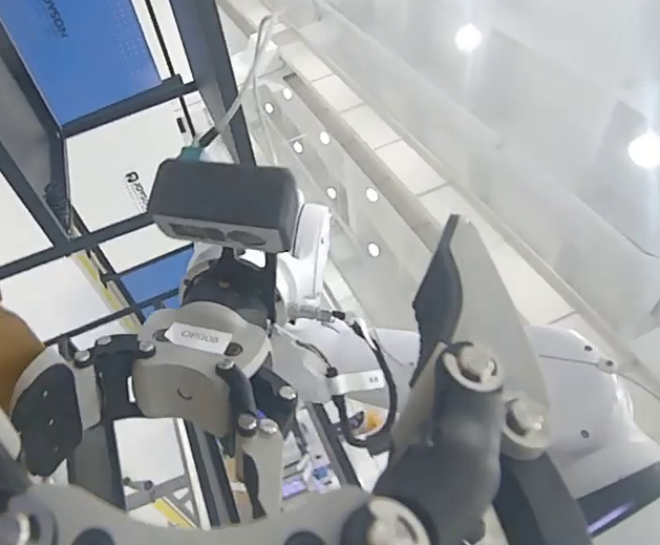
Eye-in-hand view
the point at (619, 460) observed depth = 0.5 m.
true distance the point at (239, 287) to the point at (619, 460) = 0.4 m.
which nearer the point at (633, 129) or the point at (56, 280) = The point at (56, 280).
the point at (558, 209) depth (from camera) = 5.0 m.
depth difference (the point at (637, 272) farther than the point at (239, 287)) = 4.4 m.
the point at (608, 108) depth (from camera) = 4.2 m.
